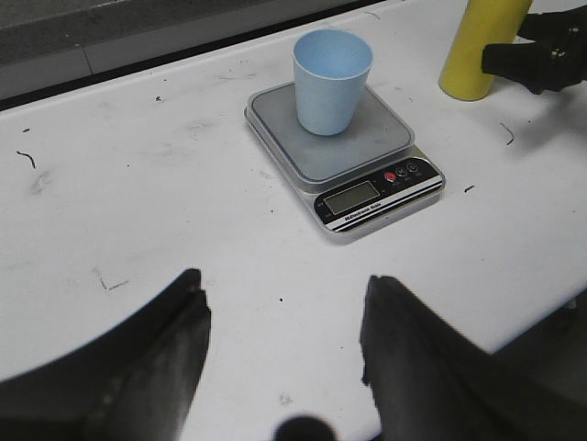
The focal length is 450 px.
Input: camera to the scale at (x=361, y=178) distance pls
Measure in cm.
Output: 46cm
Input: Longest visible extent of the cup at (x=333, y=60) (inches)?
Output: 4in
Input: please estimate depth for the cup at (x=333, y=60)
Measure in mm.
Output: 455mm
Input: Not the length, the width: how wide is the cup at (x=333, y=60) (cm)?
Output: 6cm
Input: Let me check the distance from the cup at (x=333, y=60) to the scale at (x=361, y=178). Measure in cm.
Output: 12cm
